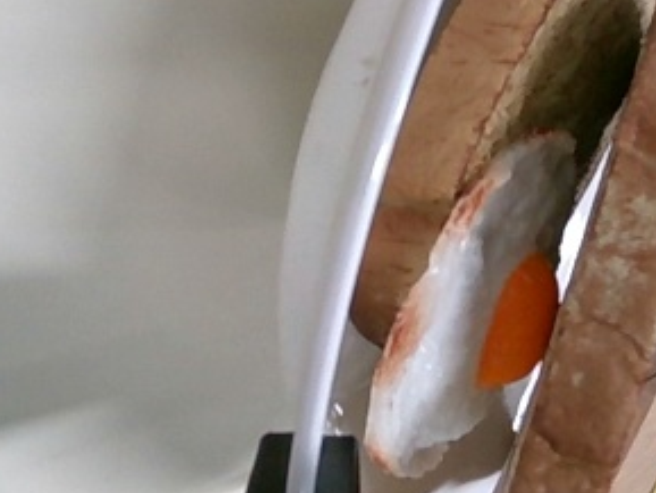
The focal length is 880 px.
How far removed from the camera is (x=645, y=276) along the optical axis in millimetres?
178

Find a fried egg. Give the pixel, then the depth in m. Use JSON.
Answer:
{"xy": [468, 328], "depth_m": 0.190}

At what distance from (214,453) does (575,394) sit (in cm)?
12.2

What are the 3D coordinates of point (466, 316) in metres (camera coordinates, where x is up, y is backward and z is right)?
(-0.015, -0.187, 0.029)

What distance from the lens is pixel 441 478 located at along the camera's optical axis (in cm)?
21.2

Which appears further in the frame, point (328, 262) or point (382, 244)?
point (382, 244)

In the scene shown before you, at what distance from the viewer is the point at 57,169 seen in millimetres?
175

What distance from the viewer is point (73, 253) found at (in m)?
0.188

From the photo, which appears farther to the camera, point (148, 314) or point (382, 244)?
point (148, 314)

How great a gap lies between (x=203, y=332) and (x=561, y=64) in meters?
0.116

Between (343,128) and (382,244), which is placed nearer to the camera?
(343,128)

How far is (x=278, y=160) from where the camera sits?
0.740 ft

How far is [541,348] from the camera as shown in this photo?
20.4 cm

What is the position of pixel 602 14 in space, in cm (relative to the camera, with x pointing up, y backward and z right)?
(4.9, -18.0, 5.8)

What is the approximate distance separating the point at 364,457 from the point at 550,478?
38mm

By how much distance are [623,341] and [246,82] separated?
0.100 m

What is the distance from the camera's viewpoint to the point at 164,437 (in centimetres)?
24.3

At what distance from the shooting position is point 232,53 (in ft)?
0.642
